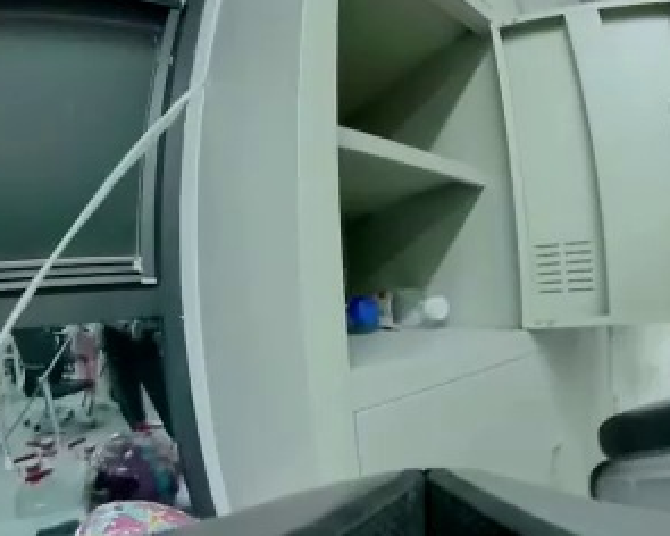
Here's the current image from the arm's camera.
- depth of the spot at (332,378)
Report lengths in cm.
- 21.1 centimeters
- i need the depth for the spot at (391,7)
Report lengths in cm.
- 38.2 centimeters
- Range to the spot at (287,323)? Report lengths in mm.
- 227 millimeters
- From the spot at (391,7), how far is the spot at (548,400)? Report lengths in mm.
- 540 millimeters
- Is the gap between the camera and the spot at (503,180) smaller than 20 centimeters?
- Nope
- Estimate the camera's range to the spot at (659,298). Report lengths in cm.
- 26.0 centimeters
